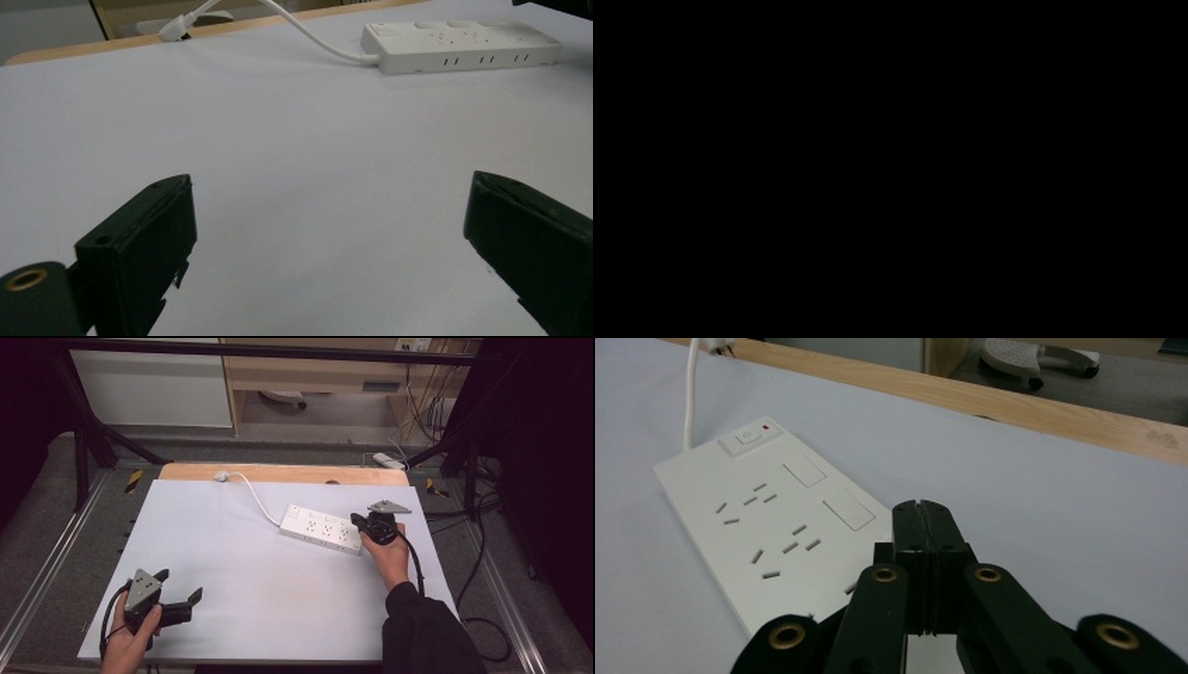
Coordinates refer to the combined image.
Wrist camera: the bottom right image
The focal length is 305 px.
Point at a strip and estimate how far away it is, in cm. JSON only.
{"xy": [769, 527], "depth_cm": 15.6}
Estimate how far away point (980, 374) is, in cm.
161.5
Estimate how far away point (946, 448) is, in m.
0.23
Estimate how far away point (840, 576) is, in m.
0.14
